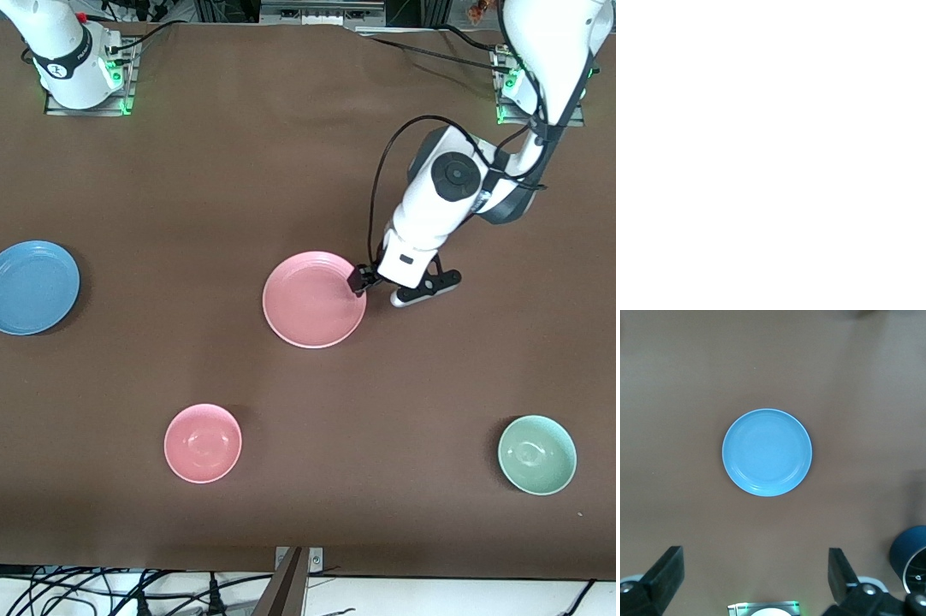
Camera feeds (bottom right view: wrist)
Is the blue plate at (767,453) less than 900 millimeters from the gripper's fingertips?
yes
